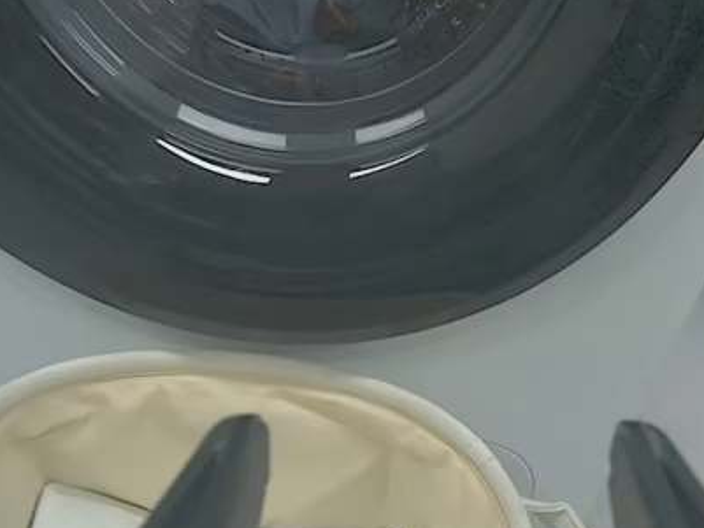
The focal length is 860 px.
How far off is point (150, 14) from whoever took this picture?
Roughly 20.0 in from the viewpoint.

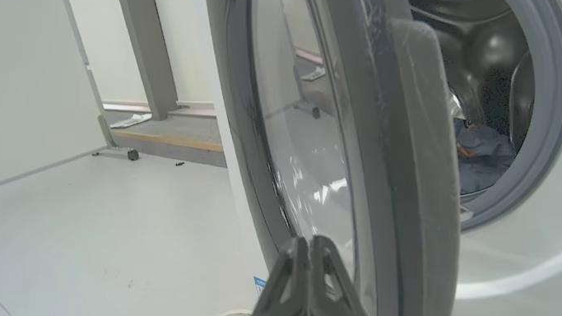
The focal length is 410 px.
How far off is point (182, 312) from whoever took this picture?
Roughly 36.0 in from the viewpoint.

